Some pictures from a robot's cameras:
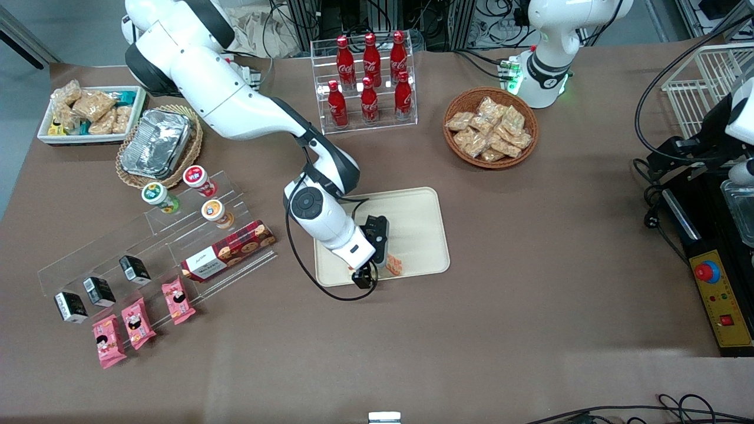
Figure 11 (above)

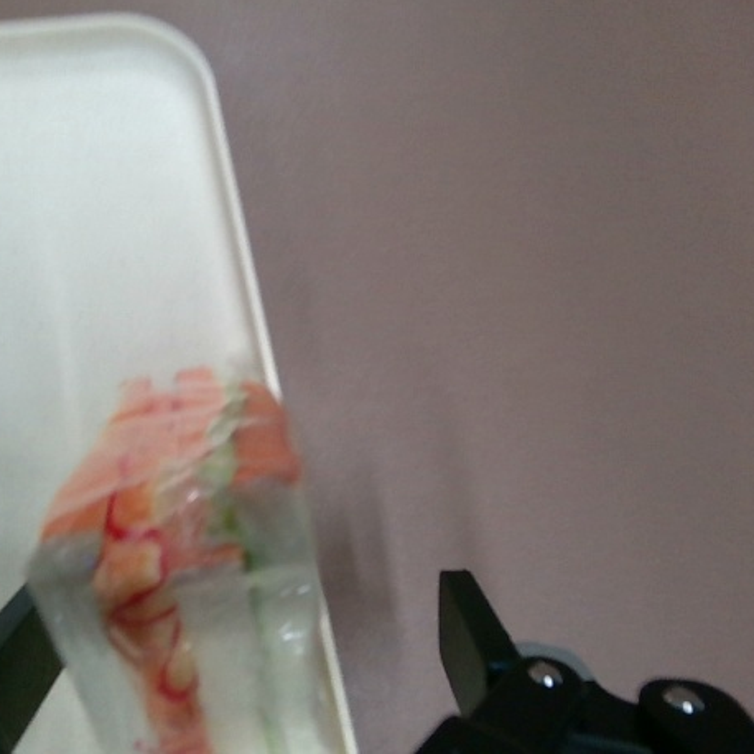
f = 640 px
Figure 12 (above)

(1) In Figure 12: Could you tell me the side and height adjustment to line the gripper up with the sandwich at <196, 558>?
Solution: Left by 11 mm / up by 16 mm.
